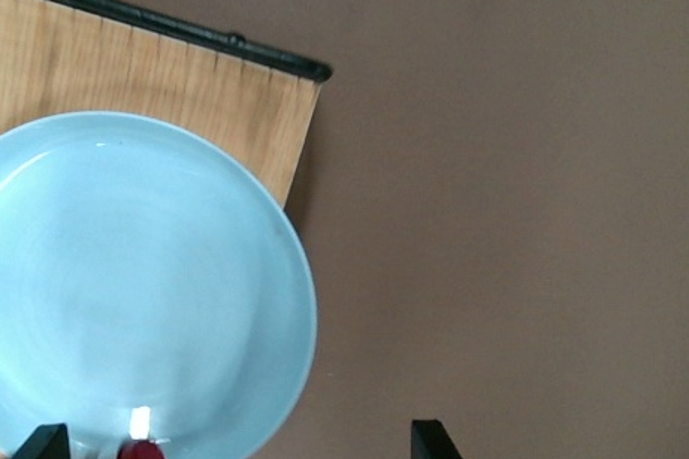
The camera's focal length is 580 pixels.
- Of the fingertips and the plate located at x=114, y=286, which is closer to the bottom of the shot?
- The fingertips
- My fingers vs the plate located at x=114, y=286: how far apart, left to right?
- Left 6.2 centimeters
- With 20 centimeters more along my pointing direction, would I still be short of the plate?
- No
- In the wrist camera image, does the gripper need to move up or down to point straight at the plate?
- Up
